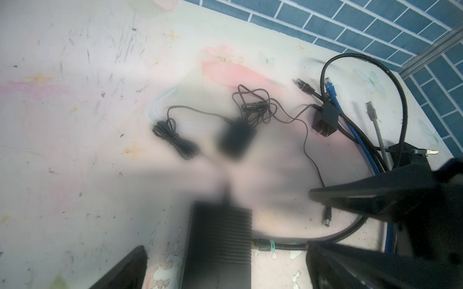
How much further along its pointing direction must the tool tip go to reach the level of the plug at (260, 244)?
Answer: 5.8 centimetres
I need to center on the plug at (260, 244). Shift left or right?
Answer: right
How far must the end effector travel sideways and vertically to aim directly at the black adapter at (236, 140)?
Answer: right by 1.8 centimetres, up by 1.1 centimetres
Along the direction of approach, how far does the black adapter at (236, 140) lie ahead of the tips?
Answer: 14.0 centimetres
